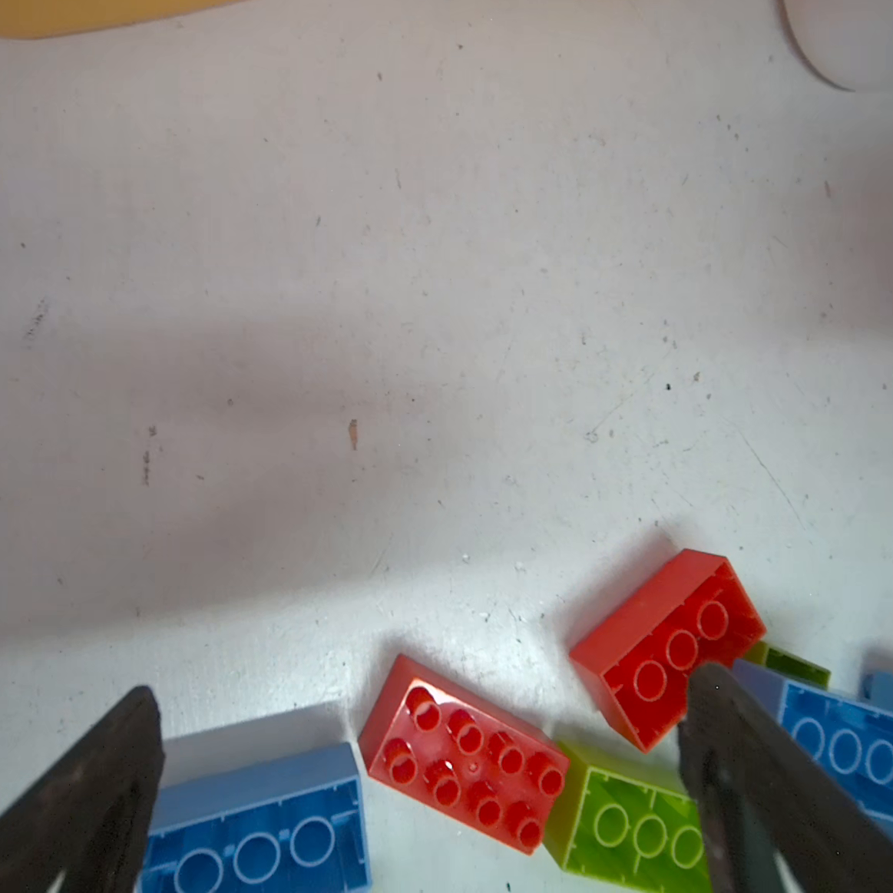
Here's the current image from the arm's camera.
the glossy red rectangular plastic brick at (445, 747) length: 65 mm
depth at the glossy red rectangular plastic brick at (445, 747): 167 mm
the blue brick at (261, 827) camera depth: 151 mm
